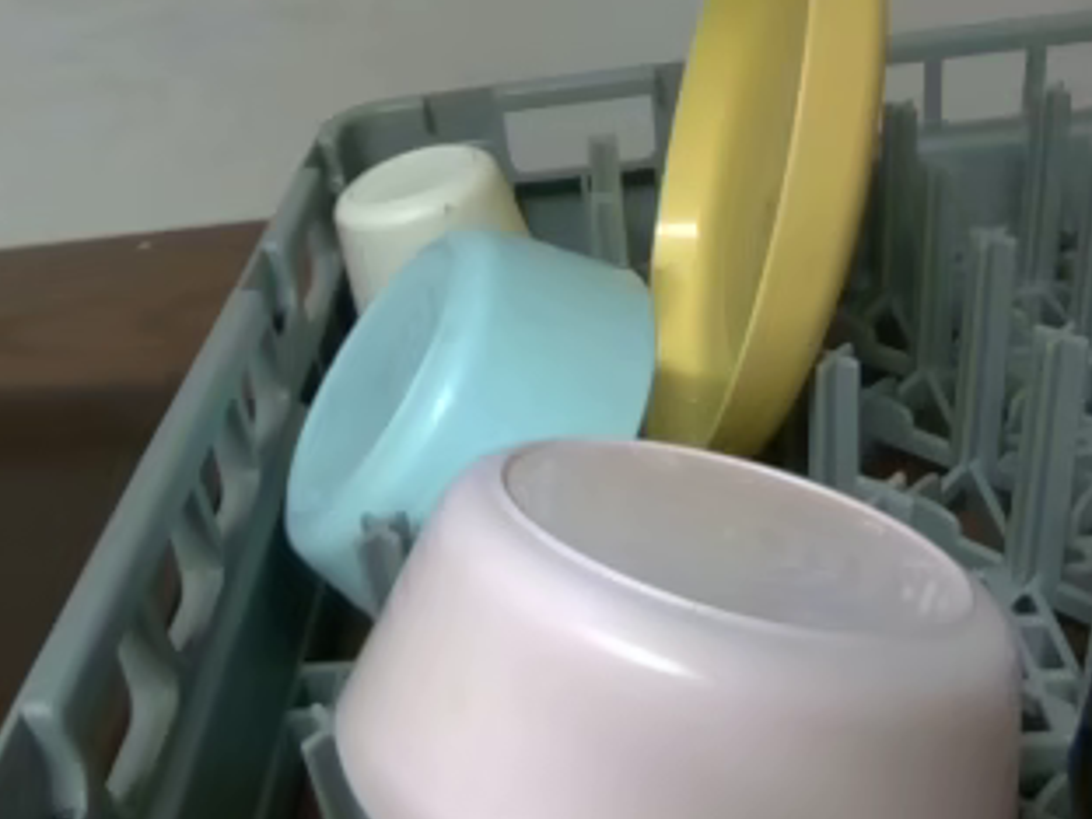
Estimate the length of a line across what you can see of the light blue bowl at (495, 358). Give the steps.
True size ≈ 10.8 cm
Edges: (287, 505), (629, 274)
Size in pixels = sqrt((629 - 287)^2 + (505 - 274)^2) = 413 px
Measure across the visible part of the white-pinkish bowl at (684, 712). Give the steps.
True size ≈ 10.5 cm
Edges: (337, 714), (1016, 714)
Size in pixels = 1016 - 337 = 679 px
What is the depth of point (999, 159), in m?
0.456
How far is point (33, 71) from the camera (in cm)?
61.2
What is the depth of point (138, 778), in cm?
22.9
